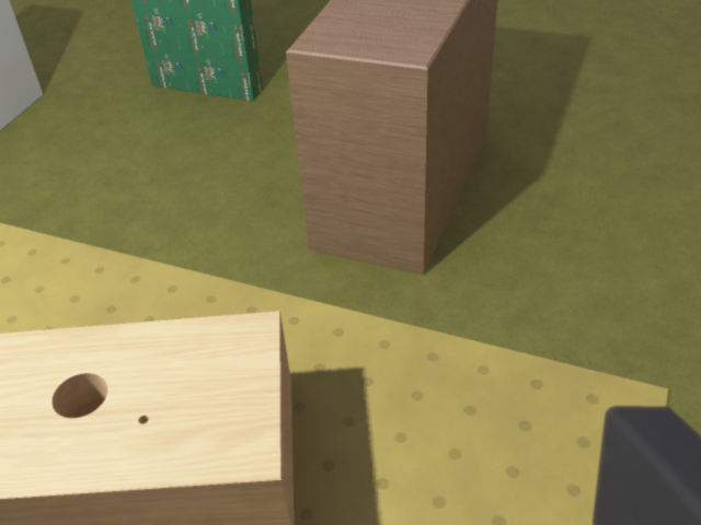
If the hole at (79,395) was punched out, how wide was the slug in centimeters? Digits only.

2.8

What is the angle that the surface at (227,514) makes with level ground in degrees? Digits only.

90

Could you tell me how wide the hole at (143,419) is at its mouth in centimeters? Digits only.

0.5

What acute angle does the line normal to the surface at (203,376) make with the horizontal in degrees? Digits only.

90

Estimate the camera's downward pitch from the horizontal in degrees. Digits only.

43

